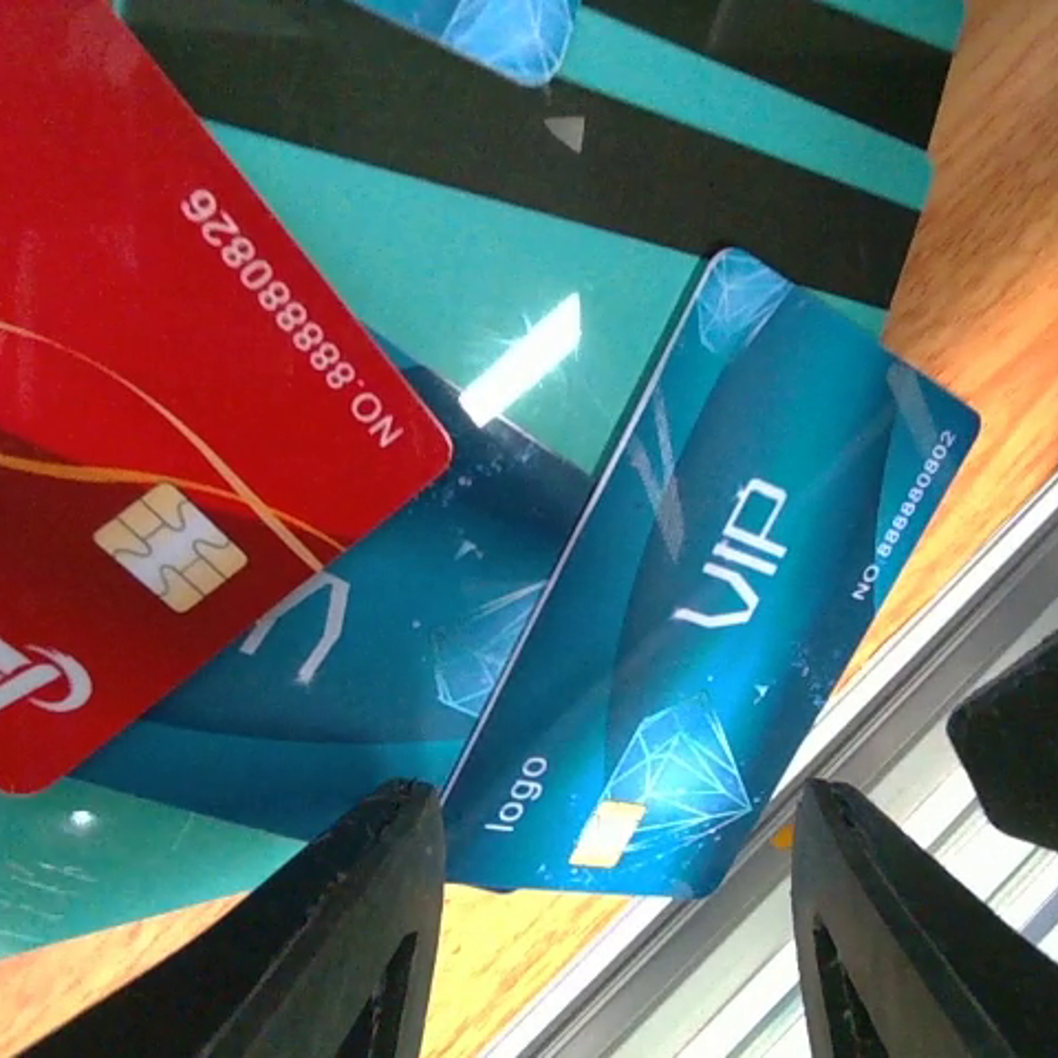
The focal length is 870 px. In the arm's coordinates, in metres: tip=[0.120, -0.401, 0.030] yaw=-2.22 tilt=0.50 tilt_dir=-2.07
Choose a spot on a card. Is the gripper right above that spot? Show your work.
Card: pixel (162, 424)
Spot straight below the gripper: (554, 742)
Error right in the picture ≈ -0.038 m
Error up in the picture ≈ 0.047 m
Picture right, in the arm's axes = (cos(yaw), sin(yaw)) = (cos(-2.22), sin(-2.22)) = (-0.605, -0.797)
Picture up, in the arm's axes = (-sin(yaw), cos(yaw)) = (0.797, -0.605)
Move = error right × picture right + error up × picture up = -0.038 × (-0.605, -0.797) + 0.047 × (0.797, -0.605) = (0.060, 0.002) m
New position = tip + move = (0.120, -0.401) + (0.060, 0.002) = (0.180, -0.399) m
Length of the move = √(0.060² + 0.002²) = 0.060 m
Lined up (within 0.02 m)? 0.060 ≥ 0.02, so no
